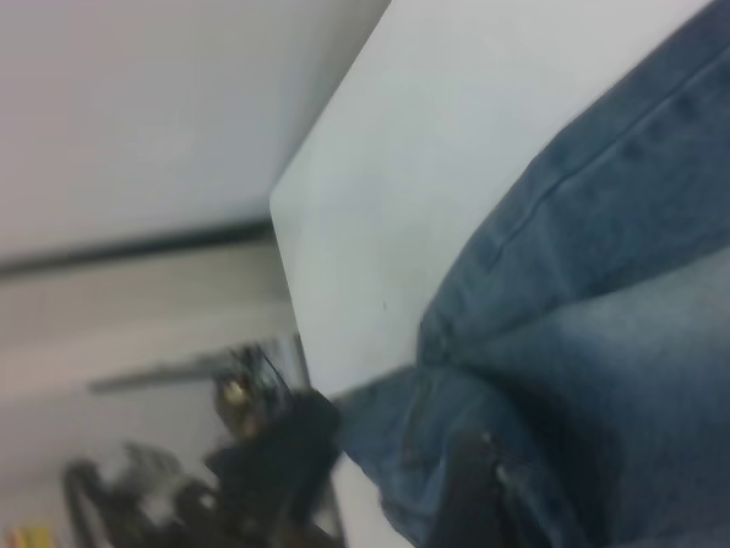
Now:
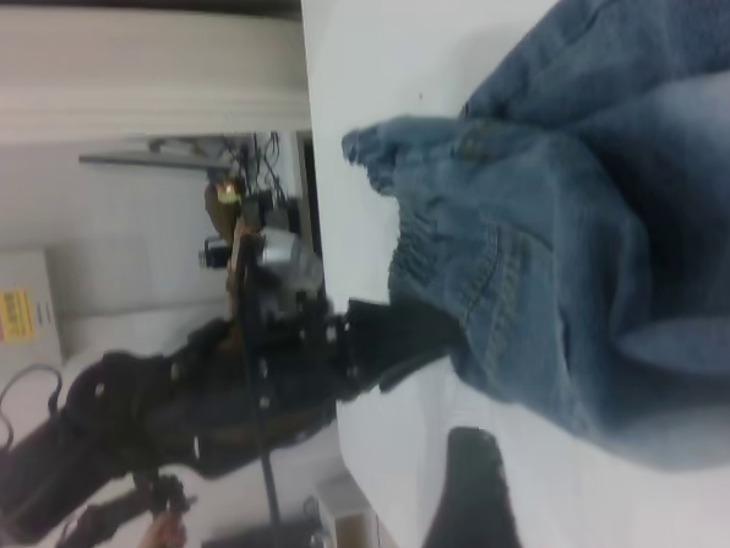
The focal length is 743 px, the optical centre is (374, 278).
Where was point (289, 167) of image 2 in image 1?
[289, 362]
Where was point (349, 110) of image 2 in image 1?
[329, 320]
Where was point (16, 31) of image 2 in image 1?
[20, 295]
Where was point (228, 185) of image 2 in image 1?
[235, 386]
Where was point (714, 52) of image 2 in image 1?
[592, 278]
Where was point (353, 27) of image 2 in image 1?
[320, 249]
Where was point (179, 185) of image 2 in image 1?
[188, 393]
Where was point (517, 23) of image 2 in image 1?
[448, 249]
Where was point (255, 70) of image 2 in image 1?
[242, 291]
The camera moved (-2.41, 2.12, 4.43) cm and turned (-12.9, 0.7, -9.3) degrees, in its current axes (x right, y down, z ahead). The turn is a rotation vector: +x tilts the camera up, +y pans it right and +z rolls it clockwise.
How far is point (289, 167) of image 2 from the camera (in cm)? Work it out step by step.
Same point in image 1: (289, 362)
Lens distortion: small
Without the rotation = (289, 362) rotated by (12.9, -0.7, 9.3) degrees = (281, 179)
Parallax in y = 179 - 167 = 12 px
Pixels from centre = 179 - 278 = -99 px
Depth = (focal length · move down - pixels from centre · move ahead) / parallax = (743 · 2.12 - (-99) · 4.43) / 12 = (1575.16 - (-438.57)) / 12 = 2013.73 / 12 = 167.8 cm
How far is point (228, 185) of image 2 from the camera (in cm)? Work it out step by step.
Same point in image 1: (235, 386)
Lens distortion: small
Without the rotation = (235, 386) rotated by (12.9, -0.7, 9.3) degrees = (224, 194)
Parallax in y = 194 - 185 = 9 px, too small to triangulate
Estimated depth ≈ 249.4 cm
